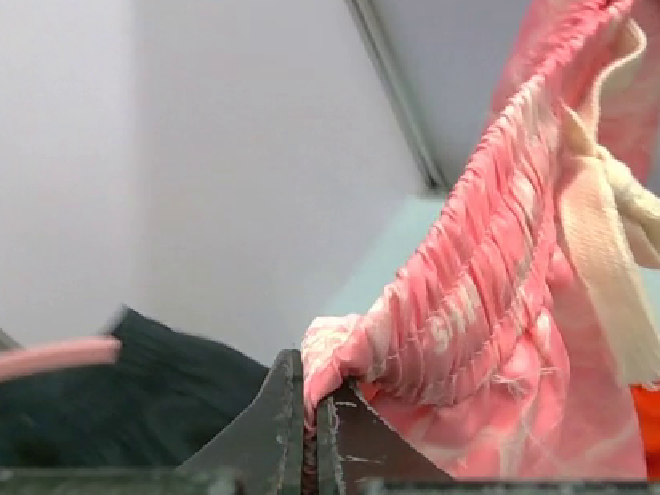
Point (439, 185) appears at a camera distance of 115.8cm.
Point (146, 127) appears at a camera distance of 74.4cm.
Point (282, 90) appears at a camera distance of 89.0cm.
Point (20, 140) appears at a camera distance of 64.0cm.
Point (529, 237) appears at a camera distance of 15.3cm.
Point (24, 354) appears at a camera distance of 41.6cm.
As the crow flies, point (439, 185) to point (20, 140) is 73.2cm.
The camera sees point (495, 377) at a depth of 14.7cm.
